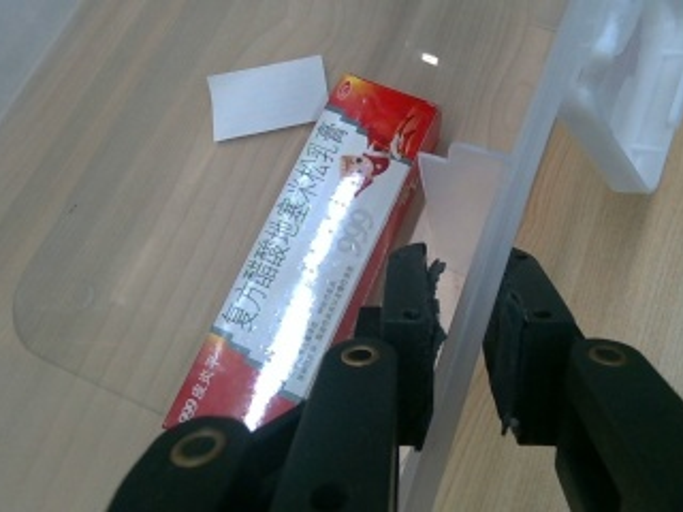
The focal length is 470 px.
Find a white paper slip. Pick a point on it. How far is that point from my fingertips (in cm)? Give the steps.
Where the fingertips would meet: pixel (449, 286), depth ≈ 11.4 cm
White paper slip: pixel (267, 97), depth ≈ 20.7 cm
Forward = object depth - fingertip depth = 20.7 - 11.4 = 9.3 cm
Right of the fingertips ≈ -7.3 cm
Down from the fingertips ≈ -7.9 cm
Distance = √(forward² + right² + down²) = √(9.3² + (-7.3)² + (-7.9)²) = 14.2 cm
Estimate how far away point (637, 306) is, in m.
0.177
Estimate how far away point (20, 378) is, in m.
0.184
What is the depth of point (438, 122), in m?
0.186
